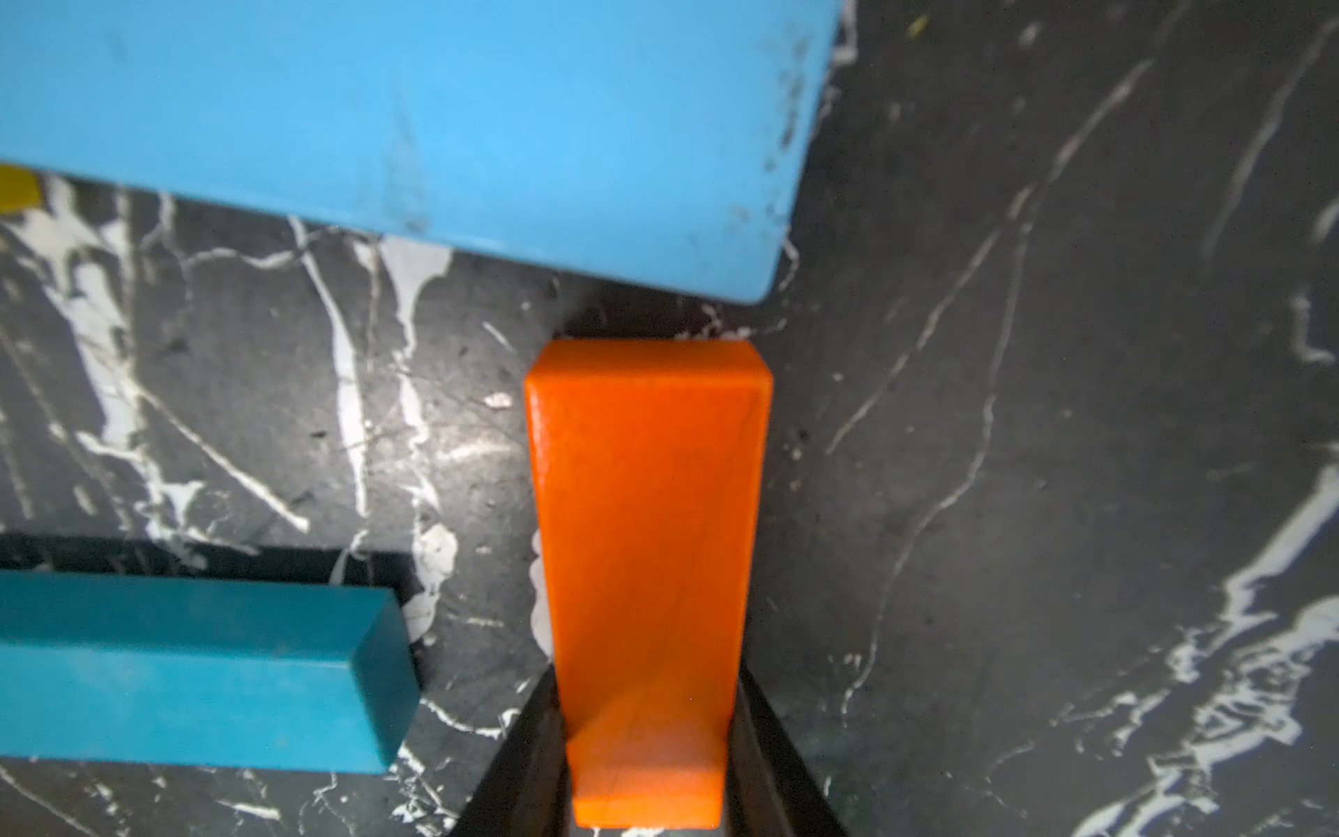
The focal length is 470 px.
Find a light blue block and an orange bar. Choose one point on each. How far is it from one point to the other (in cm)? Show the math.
Light blue block: pixel (146, 669), depth ≈ 7.4 cm
Orange bar: pixel (630, 579), depth ≈ 6.6 cm
Difference across the image ≈ 7.8 cm
Depth difference = 7.4 - 6.6 = 0.8 cm
Total distance = √(difference across the image² + depth difference²) = √(7.8² + 0.8²) = 7.8 cm
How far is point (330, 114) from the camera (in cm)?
4.3
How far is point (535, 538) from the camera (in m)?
0.079
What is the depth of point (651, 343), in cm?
6.2
